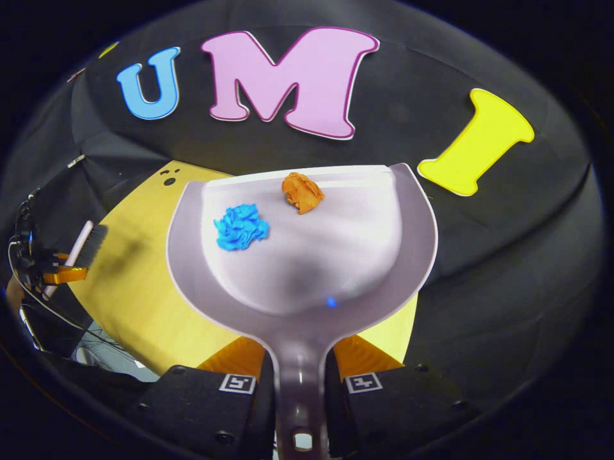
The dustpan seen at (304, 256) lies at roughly 15cm from the camera.
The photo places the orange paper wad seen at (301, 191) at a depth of 16cm.
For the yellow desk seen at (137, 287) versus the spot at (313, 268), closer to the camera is the spot at (313, 268).
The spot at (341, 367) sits 7cm from the camera.
